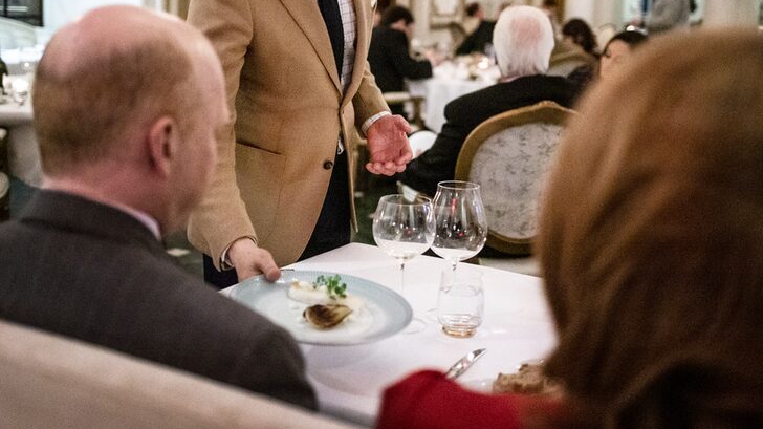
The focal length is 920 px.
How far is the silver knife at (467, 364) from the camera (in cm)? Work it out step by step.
Edge pixels: (448, 378), (482, 347)
Real size across the view: about 6.9 cm
Size in the image = sqrt((482 - 448)^2 + (378 - 347)^2) = 46 px
Distance from the camera = focal length * real size / size in the image = 920 * 6.9 / 46 = 138.0 cm
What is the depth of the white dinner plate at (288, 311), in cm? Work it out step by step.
Edge pixels: (223, 292), (412, 315)
Real size across the view: about 30.2 cm
Size in the image = sqrt((412 - 223)^2 + (315 - 292)^2) = 190 px
Distance from the camera = focal length * real size / size in the image = 920 * 30.2 / 190 = 146.2 cm
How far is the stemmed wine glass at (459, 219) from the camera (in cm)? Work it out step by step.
Edge pixels: (461, 180), (457, 269)
Real size across the view: about 16.0 cm
Size in the image = sqrt((461 - 457)^2 + (269 - 180)^2) = 89 px
Distance from the camera = focal length * real size / size in the image = 920 * 16.0 / 89 = 165.4 cm
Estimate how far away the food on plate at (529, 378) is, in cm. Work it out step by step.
Edge pixels: (491, 388), (559, 388)
Real size across the view: about 9.1 cm
Size in the image = 559 - 491 = 68 px
Distance from the camera = focal length * real size / size in the image = 920 * 9.1 / 68 = 123.1 cm
